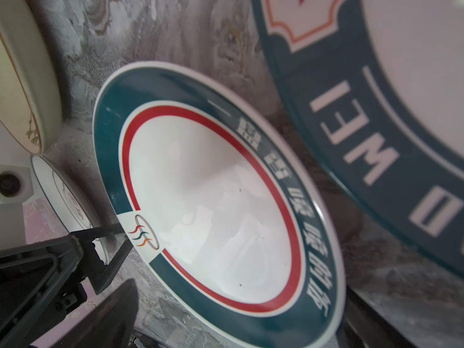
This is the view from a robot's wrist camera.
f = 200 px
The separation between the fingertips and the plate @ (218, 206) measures 42 mm.
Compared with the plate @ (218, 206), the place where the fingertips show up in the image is lower.
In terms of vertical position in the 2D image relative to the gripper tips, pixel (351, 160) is further up.
